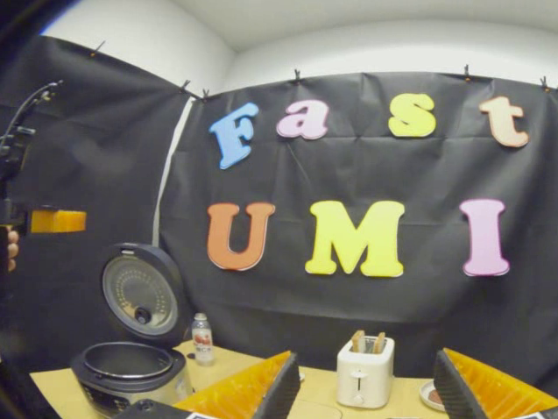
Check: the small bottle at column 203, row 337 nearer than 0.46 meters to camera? no
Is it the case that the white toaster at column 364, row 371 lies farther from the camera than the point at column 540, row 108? no
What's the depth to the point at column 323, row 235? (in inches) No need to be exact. 41 inches
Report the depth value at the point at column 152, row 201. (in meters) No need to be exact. 1.32 meters
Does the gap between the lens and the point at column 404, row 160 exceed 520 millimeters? yes
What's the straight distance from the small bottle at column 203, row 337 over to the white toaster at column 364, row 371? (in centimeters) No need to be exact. 53 centimeters
